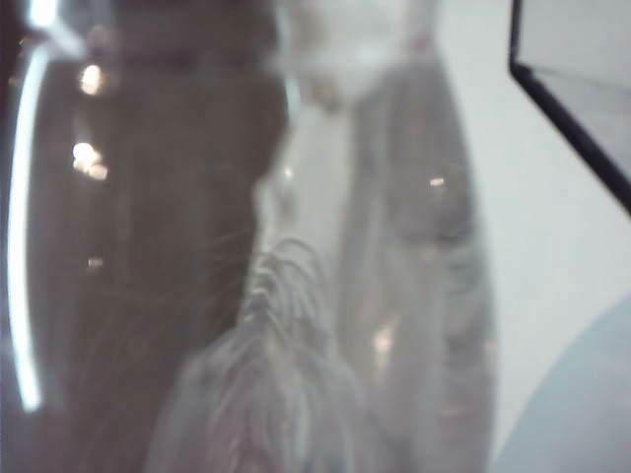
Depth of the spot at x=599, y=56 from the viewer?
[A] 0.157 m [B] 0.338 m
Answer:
[A] 0.157 m
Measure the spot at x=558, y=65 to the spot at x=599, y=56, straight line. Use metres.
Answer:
0.017 m.
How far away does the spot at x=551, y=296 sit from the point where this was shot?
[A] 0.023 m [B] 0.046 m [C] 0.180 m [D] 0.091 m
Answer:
[C] 0.180 m
